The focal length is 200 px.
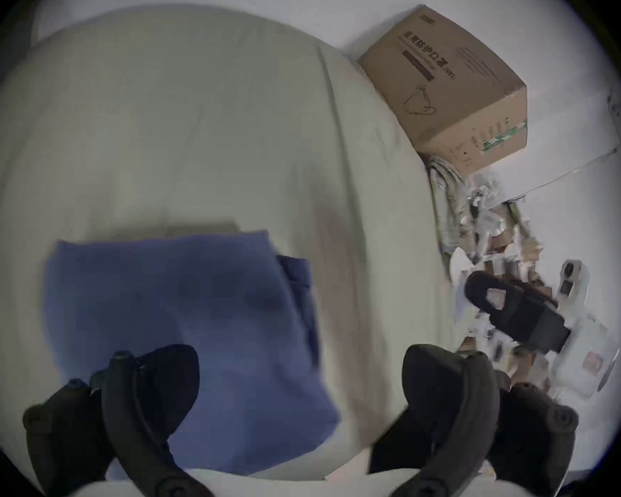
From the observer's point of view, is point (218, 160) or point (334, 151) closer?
point (218, 160)

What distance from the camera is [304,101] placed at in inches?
11.40

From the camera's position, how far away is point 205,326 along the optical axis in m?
0.129

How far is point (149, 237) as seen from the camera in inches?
5.03

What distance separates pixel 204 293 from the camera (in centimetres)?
13.5

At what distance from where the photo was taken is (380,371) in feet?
0.732

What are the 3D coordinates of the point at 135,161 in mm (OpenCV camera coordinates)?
(-162, -83, 128)

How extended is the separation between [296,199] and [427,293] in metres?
0.298

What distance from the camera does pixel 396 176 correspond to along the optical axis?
390mm

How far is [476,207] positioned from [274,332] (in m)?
0.811

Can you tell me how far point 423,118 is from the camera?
525 millimetres

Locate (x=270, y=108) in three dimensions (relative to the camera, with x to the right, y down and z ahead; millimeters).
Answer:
(-55, -201, 240)

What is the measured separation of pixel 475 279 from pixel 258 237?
0.210m

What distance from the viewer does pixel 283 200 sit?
0.210m

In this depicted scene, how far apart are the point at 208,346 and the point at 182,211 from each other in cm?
11.3

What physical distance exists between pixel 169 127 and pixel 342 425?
15.23 inches

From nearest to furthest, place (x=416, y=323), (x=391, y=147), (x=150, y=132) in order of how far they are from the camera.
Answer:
(x=150, y=132), (x=416, y=323), (x=391, y=147)

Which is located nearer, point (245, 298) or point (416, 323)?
point (245, 298)

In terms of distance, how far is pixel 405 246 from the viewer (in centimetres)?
32.6

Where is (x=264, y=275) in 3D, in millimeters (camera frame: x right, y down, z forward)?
(-39, 23, 165)

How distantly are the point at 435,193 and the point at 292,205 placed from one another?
0.492 m

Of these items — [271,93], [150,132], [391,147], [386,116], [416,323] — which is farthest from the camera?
[386,116]

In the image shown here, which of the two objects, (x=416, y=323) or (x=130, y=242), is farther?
(x=416, y=323)
